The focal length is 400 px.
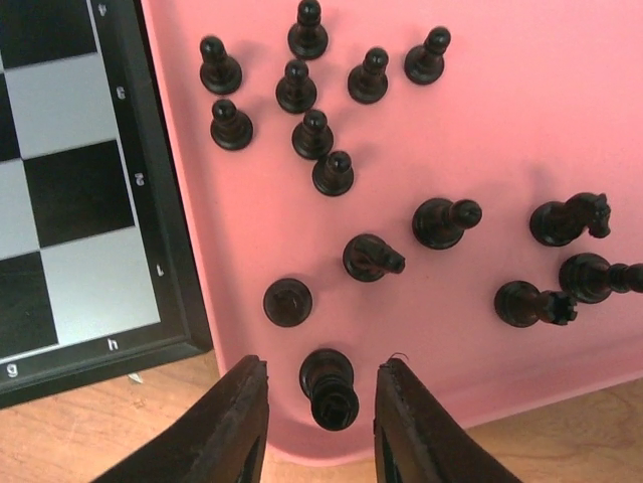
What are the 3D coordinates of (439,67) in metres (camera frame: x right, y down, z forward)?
(0.046, -0.067, 0.152)

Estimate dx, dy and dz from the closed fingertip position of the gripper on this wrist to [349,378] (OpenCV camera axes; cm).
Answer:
(0.8, 1.4, 4.1)

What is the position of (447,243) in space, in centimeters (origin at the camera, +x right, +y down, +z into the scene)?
(4.6, 0.1, 14.4)

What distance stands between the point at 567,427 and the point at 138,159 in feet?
0.617

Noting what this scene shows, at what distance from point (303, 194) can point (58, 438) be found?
0.406 ft

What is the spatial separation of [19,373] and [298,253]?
0.099 m

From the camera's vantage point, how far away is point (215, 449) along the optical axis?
59mm

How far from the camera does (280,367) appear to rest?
143 millimetres

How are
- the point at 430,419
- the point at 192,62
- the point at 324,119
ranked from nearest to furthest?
the point at 430,419 → the point at 324,119 → the point at 192,62

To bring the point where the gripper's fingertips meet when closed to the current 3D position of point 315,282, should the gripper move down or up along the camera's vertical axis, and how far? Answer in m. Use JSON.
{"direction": "up", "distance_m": 0.018}

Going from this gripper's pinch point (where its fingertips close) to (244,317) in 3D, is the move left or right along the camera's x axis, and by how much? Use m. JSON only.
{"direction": "left", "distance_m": 0.029}

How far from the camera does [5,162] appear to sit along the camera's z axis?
0.429 feet

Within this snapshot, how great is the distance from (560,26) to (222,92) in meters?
0.143

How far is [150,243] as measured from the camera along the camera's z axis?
132 millimetres

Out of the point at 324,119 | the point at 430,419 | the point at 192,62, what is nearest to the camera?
the point at 430,419

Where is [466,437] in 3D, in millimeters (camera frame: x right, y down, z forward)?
(22, 30, 59)

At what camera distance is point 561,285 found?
0.499 feet

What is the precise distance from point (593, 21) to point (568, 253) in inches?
3.92

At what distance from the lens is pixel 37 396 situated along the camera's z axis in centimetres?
12.5

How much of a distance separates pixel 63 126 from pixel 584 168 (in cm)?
19.7

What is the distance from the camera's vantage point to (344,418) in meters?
0.107

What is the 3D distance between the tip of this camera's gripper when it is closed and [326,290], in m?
0.054

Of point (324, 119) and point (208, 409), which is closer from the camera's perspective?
point (208, 409)

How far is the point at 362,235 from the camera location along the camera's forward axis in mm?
145

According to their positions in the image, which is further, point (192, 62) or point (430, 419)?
point (192, 62)

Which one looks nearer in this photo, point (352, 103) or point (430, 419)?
point (430, 419)

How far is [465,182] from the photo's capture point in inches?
6.08
